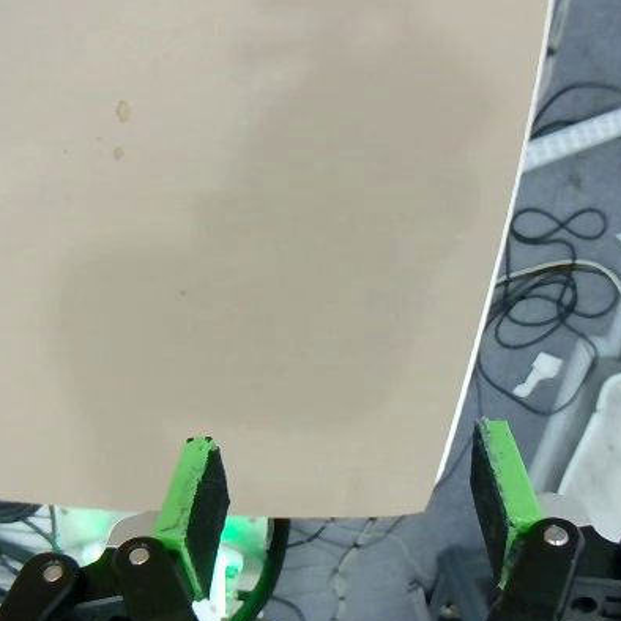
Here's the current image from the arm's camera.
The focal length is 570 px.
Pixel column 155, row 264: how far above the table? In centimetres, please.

Its height is 0.0 centimetres.

